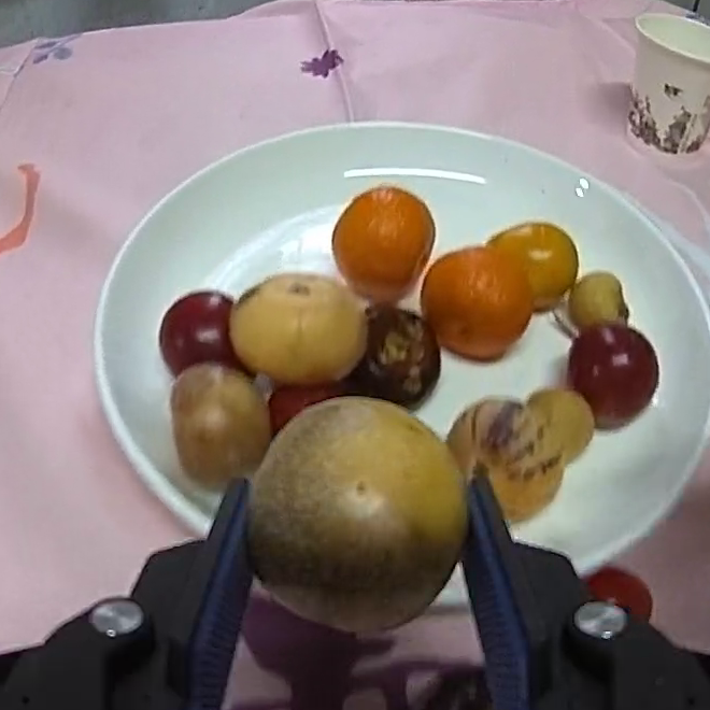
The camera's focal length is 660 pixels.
**If x increases rightward in the image, is the image x of the brown round fruit @ x=358, y=513 minus the image x of the paper cup positive or negative?**
Negative

**From the camera's view, the space between the brown round fruit @ x=358, y=513 and the paper cup lies on which side of the paper cup, right or left?**
Left

**Suppose the gripper picks items starting from the bottom of the frame and working up. Which of the paper cup or the brown round fruit @ x=358, y=513 does it pick second?**
The paper cup

